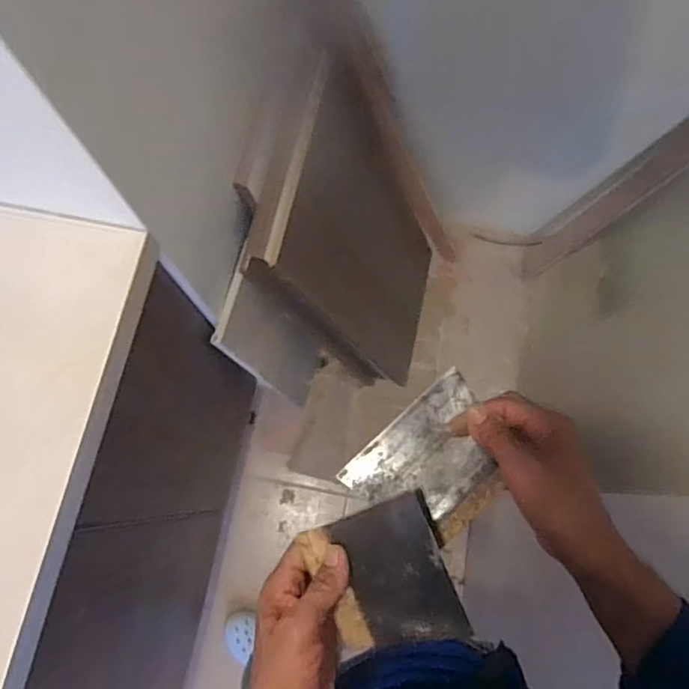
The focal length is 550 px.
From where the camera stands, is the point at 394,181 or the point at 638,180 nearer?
the point at 638,180

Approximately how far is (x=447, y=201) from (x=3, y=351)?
128.2 cm

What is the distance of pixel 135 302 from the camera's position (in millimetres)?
580

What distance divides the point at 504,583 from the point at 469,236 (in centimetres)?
92.3

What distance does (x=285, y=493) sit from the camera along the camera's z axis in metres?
1.428

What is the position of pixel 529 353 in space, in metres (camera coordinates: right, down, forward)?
(0.524, 0.024, 1.548)

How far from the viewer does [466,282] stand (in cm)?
161.4

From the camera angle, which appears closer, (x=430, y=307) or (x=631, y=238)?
(x=631, y=238)

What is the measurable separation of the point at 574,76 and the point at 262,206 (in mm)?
885

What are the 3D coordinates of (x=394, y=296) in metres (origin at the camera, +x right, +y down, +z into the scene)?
(0.137, -0.131, 1.503)

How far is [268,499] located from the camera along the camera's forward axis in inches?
55.67

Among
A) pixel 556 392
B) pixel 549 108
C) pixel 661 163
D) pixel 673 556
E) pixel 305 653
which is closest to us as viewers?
pixel 305 653

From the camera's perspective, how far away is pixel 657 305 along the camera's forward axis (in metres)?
1.297

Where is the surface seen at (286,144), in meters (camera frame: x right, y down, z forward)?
(-0.096, -0.332, 0.910)

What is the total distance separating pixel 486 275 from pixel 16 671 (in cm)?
139.2

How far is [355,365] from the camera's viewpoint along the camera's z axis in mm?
1405

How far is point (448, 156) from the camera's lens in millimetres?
1539

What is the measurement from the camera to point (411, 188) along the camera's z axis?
4.865ft

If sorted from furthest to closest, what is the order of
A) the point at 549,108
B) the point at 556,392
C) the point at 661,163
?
the point at 556,392 > the point at 549,108 > the point at 661,163

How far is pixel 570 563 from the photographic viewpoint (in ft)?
1.295

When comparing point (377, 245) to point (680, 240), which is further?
point (377, 245)

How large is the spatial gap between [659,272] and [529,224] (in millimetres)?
360

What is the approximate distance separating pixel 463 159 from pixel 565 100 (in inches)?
11.59
